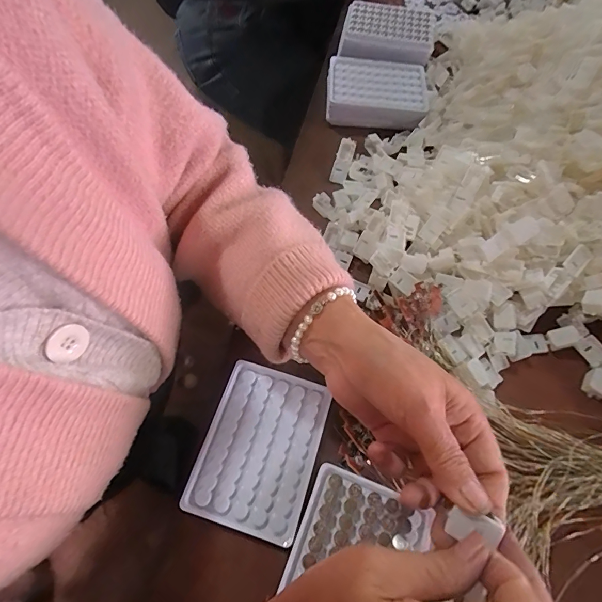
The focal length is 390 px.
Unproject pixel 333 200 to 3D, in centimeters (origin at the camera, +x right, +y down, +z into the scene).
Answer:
(3.9, -11.9, 46.9)

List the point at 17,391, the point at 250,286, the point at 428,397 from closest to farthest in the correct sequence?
1. the point at 17,391
2. the point at 428,397
3. the point at 250,286

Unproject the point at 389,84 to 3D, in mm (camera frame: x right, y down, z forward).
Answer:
(122, -297, 543)

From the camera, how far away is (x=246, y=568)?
308 millimetres

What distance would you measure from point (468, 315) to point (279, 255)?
20.6 centimetres

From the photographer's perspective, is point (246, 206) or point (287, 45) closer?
point (246, 206)

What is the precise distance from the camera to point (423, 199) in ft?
1.422

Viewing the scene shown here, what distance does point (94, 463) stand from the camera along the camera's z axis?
248 millimetres

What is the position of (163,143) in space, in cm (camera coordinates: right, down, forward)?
(-10.5, -12.1, 30.2)

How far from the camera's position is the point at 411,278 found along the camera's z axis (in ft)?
1.329

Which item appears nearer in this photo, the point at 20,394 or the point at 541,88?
the point at 20,394

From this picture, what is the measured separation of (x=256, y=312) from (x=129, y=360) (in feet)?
0.318

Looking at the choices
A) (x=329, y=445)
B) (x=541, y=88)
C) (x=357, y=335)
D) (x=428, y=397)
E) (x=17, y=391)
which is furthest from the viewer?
(x=541, y=88)

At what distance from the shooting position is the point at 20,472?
8.15 inches

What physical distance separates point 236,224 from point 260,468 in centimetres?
20.6

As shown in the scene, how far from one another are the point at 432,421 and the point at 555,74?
47.1 centimetres

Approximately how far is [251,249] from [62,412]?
165 mm

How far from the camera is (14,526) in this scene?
8.11 inches

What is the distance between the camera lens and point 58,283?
218mm

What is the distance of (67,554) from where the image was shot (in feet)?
1.047

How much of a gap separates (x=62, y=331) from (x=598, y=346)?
46.3 cm

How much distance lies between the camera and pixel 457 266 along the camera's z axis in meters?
0.406

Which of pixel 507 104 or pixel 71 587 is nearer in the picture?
pixel 71 587
